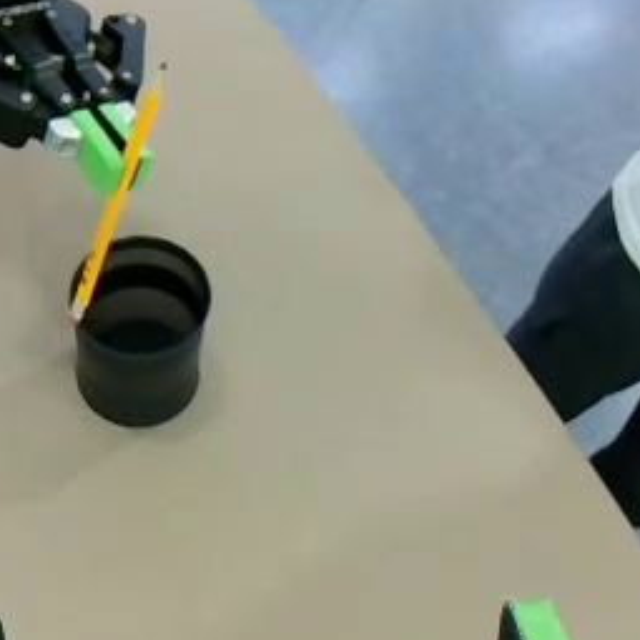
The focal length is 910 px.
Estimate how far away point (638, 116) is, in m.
2.170
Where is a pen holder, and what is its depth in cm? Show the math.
Pixel: (141, 332)
Edges: (128, 426), (153, 239)
Size in pixels = √((153 − 128)² + (426 − 239)²) = 189 px
True size ≈ 12.2 cm
Distance = focal length × true size / size in pixels = 910 × 12.2 / 189 = 58.7 cm
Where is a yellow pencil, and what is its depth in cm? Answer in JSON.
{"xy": [119, 199], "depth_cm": 43.5}
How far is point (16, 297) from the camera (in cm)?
62.6
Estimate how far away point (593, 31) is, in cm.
231.7
